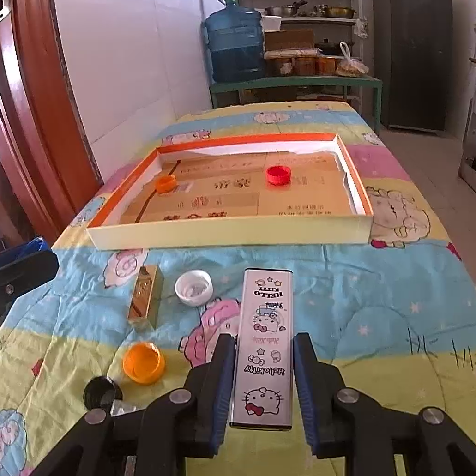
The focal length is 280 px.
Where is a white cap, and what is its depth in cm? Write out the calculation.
Position in the image: (195, 286)
Edge pixels: (175, 294), (212, 283)
Size in the image = sqrt((212 - 175)^2 + (294 - 283)^2) = 39 px
Real size: about 3.2 cm
Depth = focal length * real size / size in the image = 280 * 3.2 / 39 = 23.0 cm
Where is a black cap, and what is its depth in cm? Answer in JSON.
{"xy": [102, 393], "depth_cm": 16.7}
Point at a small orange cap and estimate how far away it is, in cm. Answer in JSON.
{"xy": [165, 183], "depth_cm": 36.7}
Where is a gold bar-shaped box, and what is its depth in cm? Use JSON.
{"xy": [146, 297], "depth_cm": 21.6}
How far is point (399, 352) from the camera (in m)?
0.179
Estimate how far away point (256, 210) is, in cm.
30.7
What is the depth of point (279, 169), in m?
0.348
